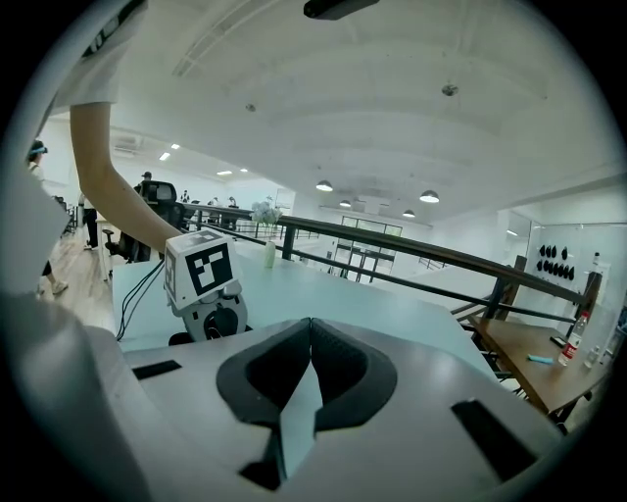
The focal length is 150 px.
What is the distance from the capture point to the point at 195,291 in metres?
0.135

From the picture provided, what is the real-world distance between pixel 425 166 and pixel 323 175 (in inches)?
137.94

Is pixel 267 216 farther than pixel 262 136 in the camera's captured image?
No

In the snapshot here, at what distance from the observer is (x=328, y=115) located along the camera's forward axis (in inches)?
102.95

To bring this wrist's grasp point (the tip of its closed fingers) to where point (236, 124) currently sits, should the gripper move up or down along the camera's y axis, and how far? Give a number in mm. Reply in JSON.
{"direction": "up", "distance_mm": 2838}

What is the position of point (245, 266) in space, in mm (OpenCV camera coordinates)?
(-343, 99, 694)

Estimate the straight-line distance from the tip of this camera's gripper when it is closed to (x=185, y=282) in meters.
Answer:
0.133

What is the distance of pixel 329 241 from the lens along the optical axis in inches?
294.18

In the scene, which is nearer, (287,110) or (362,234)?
(362,234)

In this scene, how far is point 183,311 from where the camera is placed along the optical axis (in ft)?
0.464

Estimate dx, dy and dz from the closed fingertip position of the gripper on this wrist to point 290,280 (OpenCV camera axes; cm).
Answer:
(-9.7, 9.7, 52.2)

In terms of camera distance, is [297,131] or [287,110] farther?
[297,131]

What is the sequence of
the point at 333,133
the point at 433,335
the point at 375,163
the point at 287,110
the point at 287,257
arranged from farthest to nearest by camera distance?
the point at 375,163
the point at 333,133
the point at 287,110
the point at 287,257
the point at 433,335

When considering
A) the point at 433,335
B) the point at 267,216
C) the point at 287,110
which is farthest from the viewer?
the point at 287,110

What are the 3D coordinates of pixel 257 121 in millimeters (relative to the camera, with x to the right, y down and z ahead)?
(-1390, -3059, 2822)

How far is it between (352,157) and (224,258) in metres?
4.795

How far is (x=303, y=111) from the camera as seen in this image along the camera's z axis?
260.4 cm

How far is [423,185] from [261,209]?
219.96 inches

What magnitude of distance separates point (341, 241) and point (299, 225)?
22.057ft

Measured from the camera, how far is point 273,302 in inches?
17.50

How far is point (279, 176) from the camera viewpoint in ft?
15.335

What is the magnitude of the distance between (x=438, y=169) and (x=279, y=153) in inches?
182.91

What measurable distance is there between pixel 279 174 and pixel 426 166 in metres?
4.485

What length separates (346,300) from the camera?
0.534 meters

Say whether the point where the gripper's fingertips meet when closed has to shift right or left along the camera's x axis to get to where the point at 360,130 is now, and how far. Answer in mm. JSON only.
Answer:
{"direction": "right", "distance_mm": 1085}

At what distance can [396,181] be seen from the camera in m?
4.466

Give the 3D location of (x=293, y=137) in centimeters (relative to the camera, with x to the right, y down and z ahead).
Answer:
(-58.2, -304.8, 357.0)
